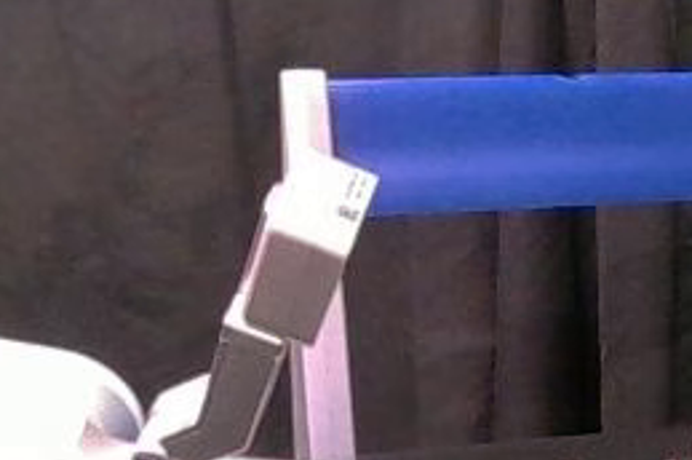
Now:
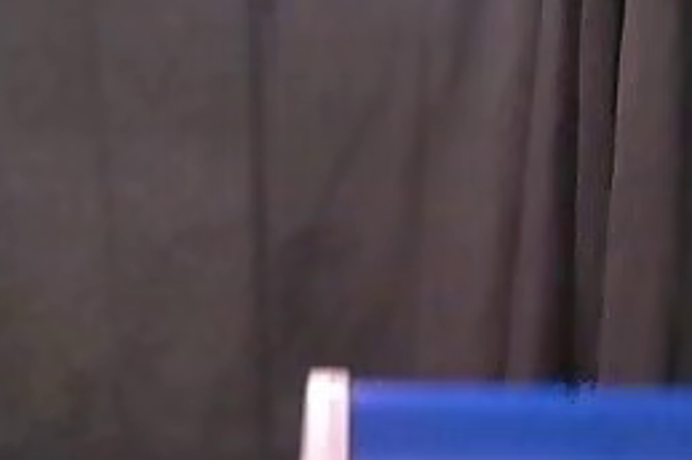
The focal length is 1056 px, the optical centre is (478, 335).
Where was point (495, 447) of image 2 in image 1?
[492, 134]
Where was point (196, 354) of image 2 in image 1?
[171, 152]
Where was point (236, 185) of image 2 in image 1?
out of view
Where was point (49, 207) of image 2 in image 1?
out of view
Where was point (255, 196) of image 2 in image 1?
out of view
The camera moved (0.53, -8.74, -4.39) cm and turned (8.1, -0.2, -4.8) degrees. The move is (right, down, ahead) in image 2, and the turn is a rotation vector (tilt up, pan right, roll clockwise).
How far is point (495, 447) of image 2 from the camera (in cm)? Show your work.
Same point in image 1: (492, 134)
Lens distortion: small
With the camera's turn undone = (492, 134) rotated by (-8.1, 0.2, 4.8) degrees = (506, 287)
Disparity in y = 287 - 447 = -160 px
Pixels from centre = 287 - 335 = -48 px
Depth = (focal length * move down - pixels from centre * move ahead) / disparity = (1056 * (-8.74) - (-48) * (-4.39)) / (-160) = (-9229.44 - 210.72) / (-160) = -9440.16 / (-160) = 59.0 cm
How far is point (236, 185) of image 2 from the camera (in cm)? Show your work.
Same point in image 1: out of view, so can't triangulate
Depth ≈ 120.7 cm
